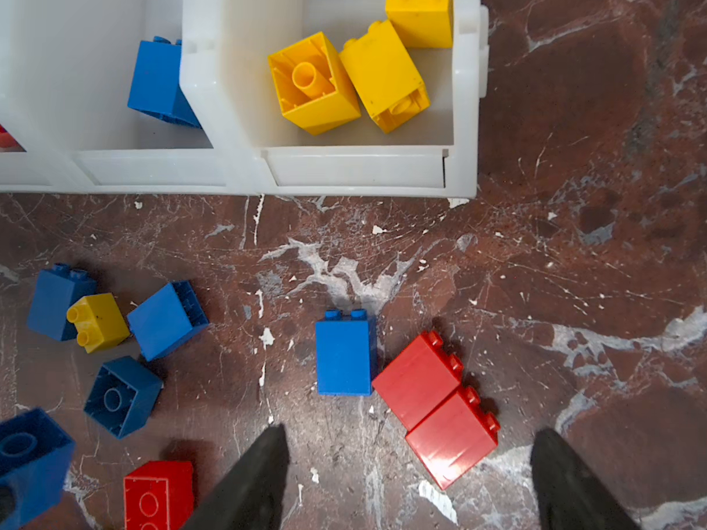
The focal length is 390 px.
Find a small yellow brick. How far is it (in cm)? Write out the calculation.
Pixel: (95, 316)
Endpoints: (85, 296), (108, 348)
Size in the image = √((108 - 85)² + (348 - 296)²) = 57 px
Actual size ≈ 3.5 cm
Distance = focal length × actual size / size in the image = 390 × 3.5 / 57 = 23.9 cm
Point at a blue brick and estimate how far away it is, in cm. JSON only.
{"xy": [17, 454], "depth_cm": 18.7}
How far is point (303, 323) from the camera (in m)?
0.242
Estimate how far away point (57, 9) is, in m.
0.218
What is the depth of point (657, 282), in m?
0.203
